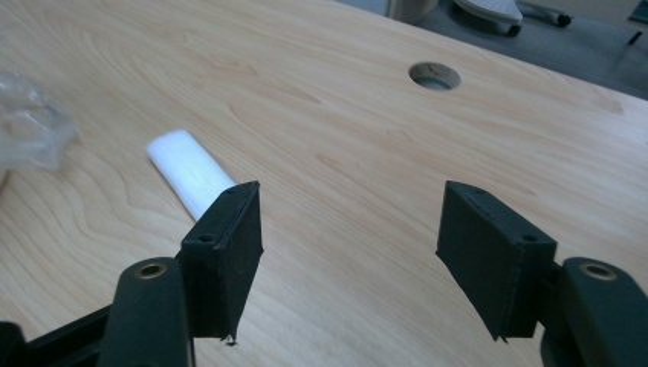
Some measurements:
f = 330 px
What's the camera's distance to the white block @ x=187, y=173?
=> 8.3 inches from the camera.
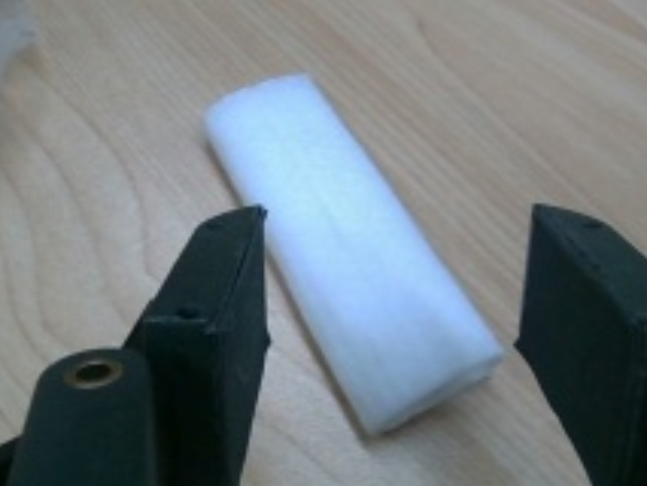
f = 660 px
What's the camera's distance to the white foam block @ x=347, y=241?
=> 5.6 inches from the camera.
